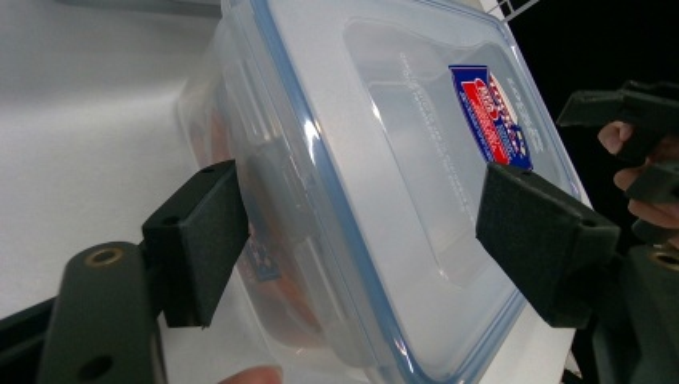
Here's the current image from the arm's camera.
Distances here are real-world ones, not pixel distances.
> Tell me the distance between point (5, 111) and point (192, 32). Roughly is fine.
About 74 mm apart.
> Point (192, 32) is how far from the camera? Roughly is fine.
It's about 147 mm away.
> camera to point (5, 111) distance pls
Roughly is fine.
Estimated at 98 mm.
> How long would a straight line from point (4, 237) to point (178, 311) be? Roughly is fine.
Best guess: 61 mm.
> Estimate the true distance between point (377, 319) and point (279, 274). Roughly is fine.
About 32 mm apart.
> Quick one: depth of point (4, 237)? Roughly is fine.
Around 90 mm.
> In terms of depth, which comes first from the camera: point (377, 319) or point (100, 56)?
Point (377, 319), by the look of it.
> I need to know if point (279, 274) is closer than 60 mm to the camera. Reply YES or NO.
NO.
